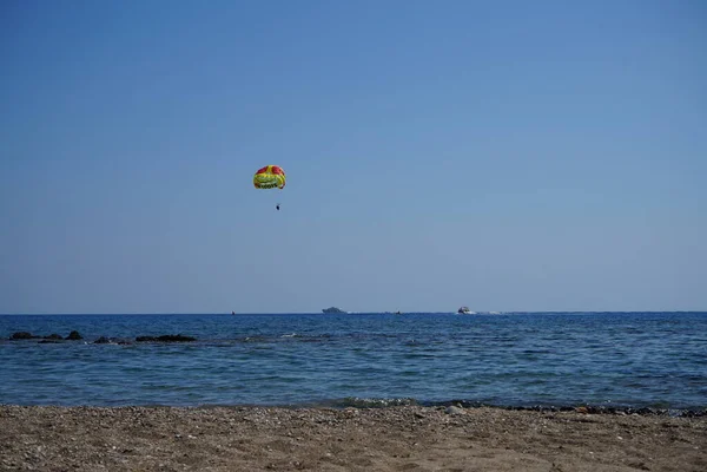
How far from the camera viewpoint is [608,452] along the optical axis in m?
9.23

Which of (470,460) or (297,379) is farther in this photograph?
(297,379)

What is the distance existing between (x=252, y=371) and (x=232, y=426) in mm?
10988

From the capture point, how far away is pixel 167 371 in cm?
2245

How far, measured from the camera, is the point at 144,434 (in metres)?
10.4

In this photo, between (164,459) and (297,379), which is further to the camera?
(297,379)

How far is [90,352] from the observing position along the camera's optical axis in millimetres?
32375

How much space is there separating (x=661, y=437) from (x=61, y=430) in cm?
1023

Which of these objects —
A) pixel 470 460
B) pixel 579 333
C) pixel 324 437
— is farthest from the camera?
pixel 579 333

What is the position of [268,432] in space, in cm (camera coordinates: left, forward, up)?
(149, 1076, -343)

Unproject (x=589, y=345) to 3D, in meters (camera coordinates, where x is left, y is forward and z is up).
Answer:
(-13.48, 35.16, -6.22)

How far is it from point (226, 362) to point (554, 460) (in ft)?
61.0

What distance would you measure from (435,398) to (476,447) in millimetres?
6201

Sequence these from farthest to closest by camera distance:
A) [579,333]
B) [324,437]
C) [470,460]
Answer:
[579,333]
[324,437]
[470,460]

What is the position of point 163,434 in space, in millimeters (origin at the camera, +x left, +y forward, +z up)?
(3212, 10398, -3351)

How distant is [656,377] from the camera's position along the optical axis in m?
19.0

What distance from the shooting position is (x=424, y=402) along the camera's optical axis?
592 inches

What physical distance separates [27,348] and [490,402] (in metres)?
30.5

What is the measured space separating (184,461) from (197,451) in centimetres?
60

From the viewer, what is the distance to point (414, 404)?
14805 mm

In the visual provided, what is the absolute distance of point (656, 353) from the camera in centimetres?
2766

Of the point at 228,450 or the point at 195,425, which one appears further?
the point at 195,425

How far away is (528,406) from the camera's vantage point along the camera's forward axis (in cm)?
1435
